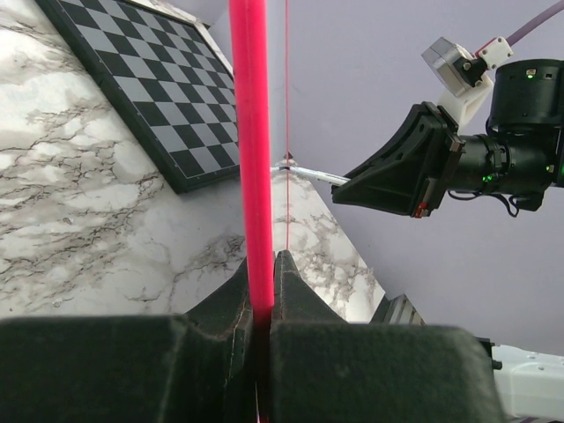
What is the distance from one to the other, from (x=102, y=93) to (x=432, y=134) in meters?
0.35

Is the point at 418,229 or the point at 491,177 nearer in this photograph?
the point at 491,177

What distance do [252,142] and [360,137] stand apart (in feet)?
2.15

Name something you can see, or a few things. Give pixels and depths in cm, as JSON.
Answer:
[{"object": "marker", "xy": [310, 174], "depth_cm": 36.0}, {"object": "grey-and-black chessboard", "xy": [150, 79], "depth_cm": 43.0}]

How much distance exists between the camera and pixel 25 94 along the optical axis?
305 millimetres

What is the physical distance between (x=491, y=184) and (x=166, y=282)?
318 millimetres

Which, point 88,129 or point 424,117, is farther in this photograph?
point 88,129

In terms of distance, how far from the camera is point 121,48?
42.0 cm

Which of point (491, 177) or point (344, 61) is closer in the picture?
point (491, 177)

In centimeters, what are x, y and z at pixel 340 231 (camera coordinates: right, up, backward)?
(11.0, -3.0, -67.6)

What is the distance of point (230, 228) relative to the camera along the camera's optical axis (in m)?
0.42

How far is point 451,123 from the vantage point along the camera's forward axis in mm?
306

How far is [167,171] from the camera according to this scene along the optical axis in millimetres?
371

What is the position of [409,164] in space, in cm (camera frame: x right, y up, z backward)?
(11.9, 4.9, -32.9)

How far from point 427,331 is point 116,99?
41.8cm

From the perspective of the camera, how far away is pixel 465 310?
0.67 metres

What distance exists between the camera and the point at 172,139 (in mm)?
396

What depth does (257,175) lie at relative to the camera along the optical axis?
0.253 feet
